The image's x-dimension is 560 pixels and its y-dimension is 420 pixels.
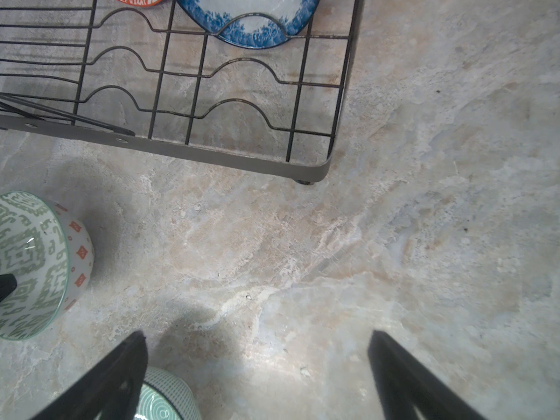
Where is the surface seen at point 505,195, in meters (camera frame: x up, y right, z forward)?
(0.011, 0.172, 0.195)

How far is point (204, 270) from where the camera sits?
0.223 meters

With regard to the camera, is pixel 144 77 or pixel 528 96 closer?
pixel 528 96

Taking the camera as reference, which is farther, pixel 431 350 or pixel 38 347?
pixel 38 347

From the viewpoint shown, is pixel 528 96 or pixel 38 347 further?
pixel 38 347

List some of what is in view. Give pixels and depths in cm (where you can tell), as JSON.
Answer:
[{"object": "dish rack", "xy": [195, 151]}, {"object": "plain pale green bowl", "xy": [161, 399], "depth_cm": 15.7}, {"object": "blue-and-white bowl", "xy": [249, 32], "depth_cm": 20.9}]

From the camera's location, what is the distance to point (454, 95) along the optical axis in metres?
0.202

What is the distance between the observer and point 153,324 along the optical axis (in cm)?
22.7

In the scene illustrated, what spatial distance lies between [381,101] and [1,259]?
1.266 feet

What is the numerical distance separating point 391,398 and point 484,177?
183 mm

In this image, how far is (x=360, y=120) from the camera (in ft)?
0.690

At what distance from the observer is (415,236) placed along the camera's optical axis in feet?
0.662

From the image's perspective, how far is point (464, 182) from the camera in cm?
19.9

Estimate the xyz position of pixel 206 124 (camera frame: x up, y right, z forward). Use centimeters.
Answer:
(7.9, -7.3, 22.7)

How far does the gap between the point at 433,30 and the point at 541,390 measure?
0.882ft

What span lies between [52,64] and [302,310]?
376mm

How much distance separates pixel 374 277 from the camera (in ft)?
0.671

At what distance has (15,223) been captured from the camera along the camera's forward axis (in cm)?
21.3
